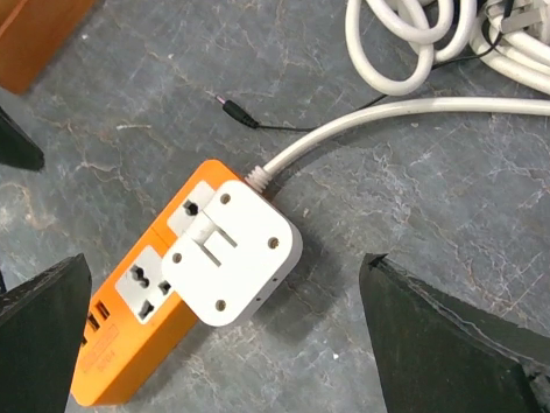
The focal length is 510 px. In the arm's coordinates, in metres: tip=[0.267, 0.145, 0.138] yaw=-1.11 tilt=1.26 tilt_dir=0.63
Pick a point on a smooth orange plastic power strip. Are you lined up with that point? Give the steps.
Smooth orange plastic power strip: at (127, 347)
Where the gripper would land if lowered vertically: (343, 316)
Error right in the image ≈ -0.116 m
Error up in the image ≈ -0.014 m
Image right, in the arm's axes = (cos(yaw), sin(yaw)) = (cos(-1.11), sin(-1.11)) = (0.445, -0.896)
Image up, in the arm's axes = (-sin(yaw), cos(yaw)) = (0.896, 0.445)
Move = error right × image right + error up × image up = -0.116 × (0.445, -0.896) + (-0.014) × (0.896, 0.445) = (-0.064, 0.098) m
Target = tip + move = (0.267, 0.145) + (-0.064, 0.098) = (0.203, 0.243) m
Distance to move = √((-0.064)² + 0.098²) = 0.117 m
Lined up (within 0.02 m)? 0.117 ≥ 0.02, so no
